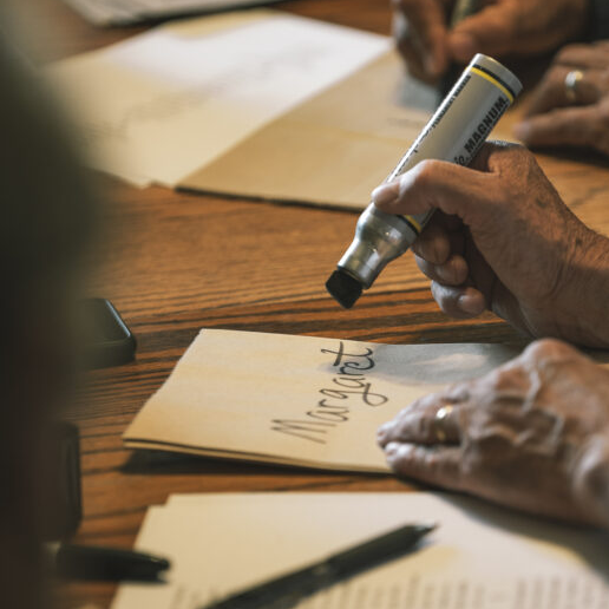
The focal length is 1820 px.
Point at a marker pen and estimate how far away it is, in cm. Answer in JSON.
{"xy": [437, 143], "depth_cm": 93.6}
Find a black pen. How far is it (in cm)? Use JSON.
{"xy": [307, 581], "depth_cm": 76.3}
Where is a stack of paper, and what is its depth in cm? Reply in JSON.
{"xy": [381, 384], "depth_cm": 90.6}
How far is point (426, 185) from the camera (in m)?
0.90
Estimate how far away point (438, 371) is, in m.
0.92
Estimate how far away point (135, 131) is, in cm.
120.5
